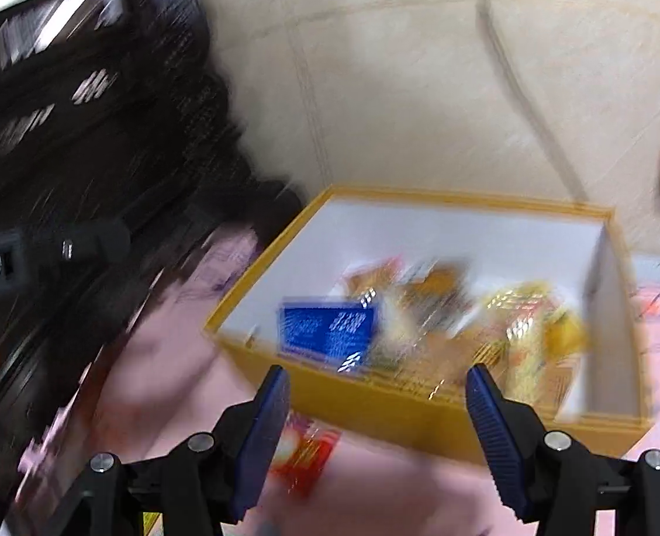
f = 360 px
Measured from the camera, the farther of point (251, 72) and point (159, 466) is point (251, 72).
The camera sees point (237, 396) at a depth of thirty-six centimetres.
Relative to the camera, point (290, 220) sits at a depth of fifty-one centimetres.
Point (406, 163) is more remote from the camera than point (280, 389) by thirty-five centimetres.
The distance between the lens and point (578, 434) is fifteen centimetres.
